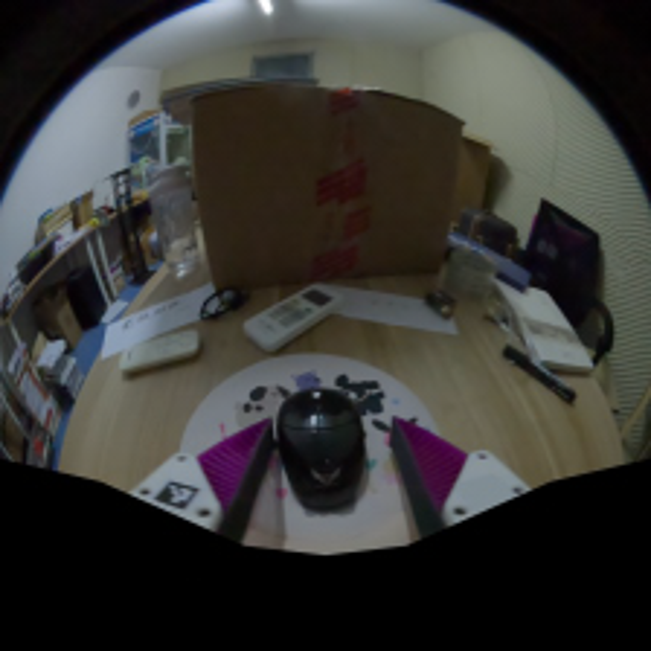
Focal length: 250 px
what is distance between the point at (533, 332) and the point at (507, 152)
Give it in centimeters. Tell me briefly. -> The point at (533, 332) and the point at (507, 152) are 211.0cm apart.
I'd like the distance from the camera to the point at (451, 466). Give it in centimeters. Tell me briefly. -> The range from the camera to the point at (451, 466) is 9.1cm.
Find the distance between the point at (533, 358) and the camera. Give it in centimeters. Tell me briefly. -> The point at (533, 358) lies at roughly 26.6cm from the camera.
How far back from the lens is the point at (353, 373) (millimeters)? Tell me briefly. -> From the lens, the point at (353, 373) is about 265mm away.
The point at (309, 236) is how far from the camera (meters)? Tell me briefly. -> The camera is separated from the point at (309, 236) by 0.363m.
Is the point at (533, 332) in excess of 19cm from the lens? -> Yes
